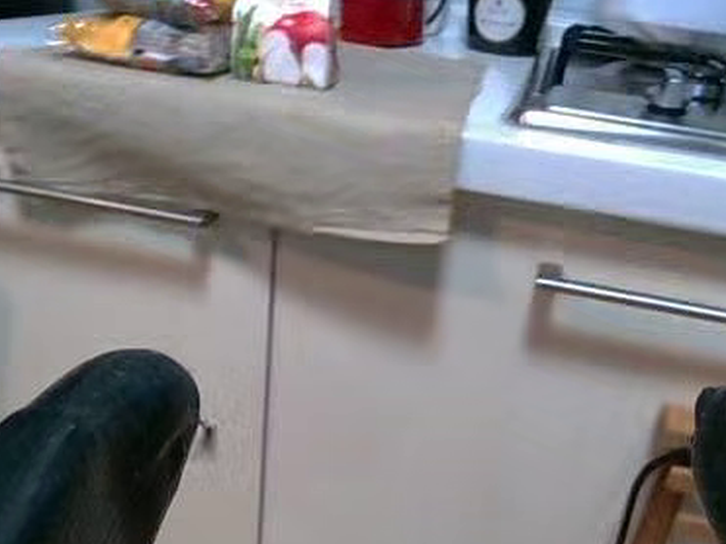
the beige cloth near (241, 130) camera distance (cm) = 53
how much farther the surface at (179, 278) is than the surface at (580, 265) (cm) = 9
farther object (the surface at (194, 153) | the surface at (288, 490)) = surface at (288, 490)
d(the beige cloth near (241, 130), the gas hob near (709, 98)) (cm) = 35
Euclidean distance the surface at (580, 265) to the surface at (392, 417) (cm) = 19
